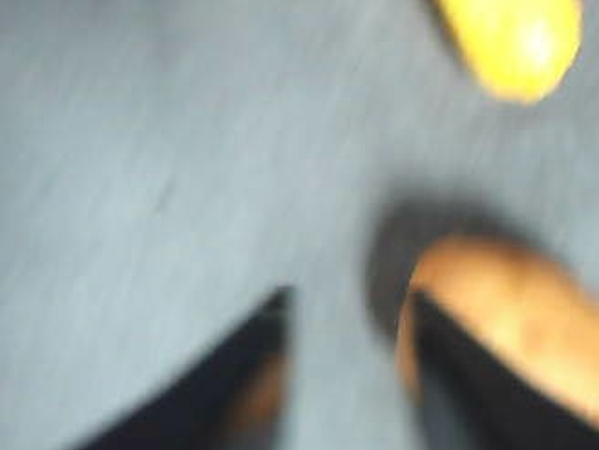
Q: What's the distance from my viewpoint to the surface at 508,295?
[A] 0.14 meters
[B] 0.46 meters
[C] 0.25 meters
A: [C] 0.25 meters
Q: how far between the surface at 592,374 and the surface at 141,149
[A] 0.25 meters
[B] 0.10 meters
[C] 0.16 meters
[D] 0.41 meters
A: [C] 0.16 meters
Q: What's the depth of the surface at 254,277 in this frame?
[A] 0.20 meters
[B] 0.28 meters
A: [B] 0.28 meters
Q: Could you check if the surface at 238,216 is closer to the camera than 0.5 meters?
[A] No
[B] Yes
A: [B] Yes
Q: Tell me the distance between the camera and the surface at 141,149.
[A] 0.13 meters
[B] 0.27 meters
[C] 0.56 meters
A: [B] 0.27 meters
Q: the depth at the surface at 44,116?
[A] 0.14 meters
[B] 0.26 meters
[C] 0.07 meters
[D] 0.49 meters
A: [B] 0.26 meters
